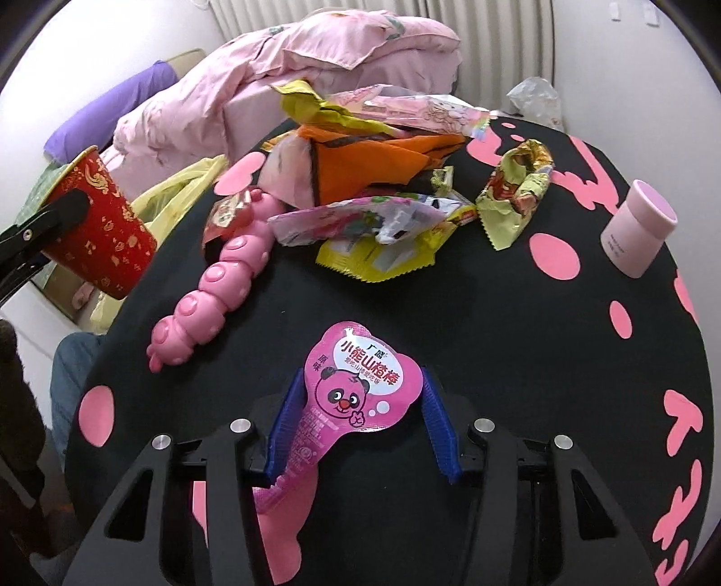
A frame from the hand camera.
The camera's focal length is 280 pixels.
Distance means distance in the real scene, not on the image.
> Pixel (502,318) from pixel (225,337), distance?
16.2 centimeters.
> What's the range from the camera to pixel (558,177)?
21.9 centimeters.
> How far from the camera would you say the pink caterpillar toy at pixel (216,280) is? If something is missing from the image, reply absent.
14.8 centimeters.
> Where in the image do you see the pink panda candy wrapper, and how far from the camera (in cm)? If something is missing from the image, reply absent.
(355,392), 11.1 centimeters
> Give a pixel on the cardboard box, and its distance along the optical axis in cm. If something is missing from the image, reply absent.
absent
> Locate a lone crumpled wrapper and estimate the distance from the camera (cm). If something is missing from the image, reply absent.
(517,189), 17.5 centimeters
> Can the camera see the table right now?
Yes.
